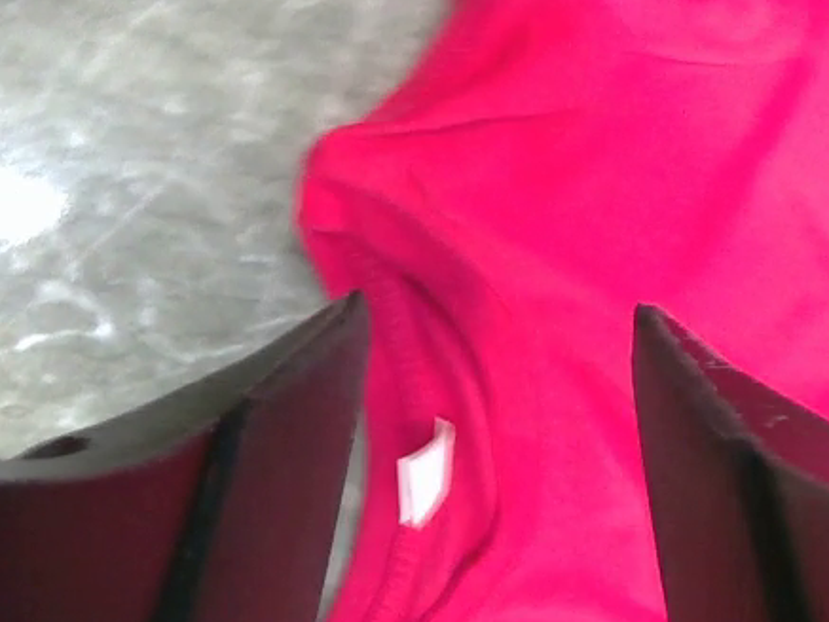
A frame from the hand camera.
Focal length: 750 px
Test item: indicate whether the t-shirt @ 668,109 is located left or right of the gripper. right
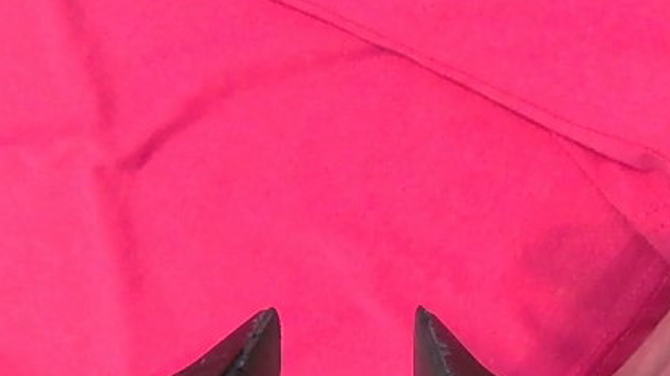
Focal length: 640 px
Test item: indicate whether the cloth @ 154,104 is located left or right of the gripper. left
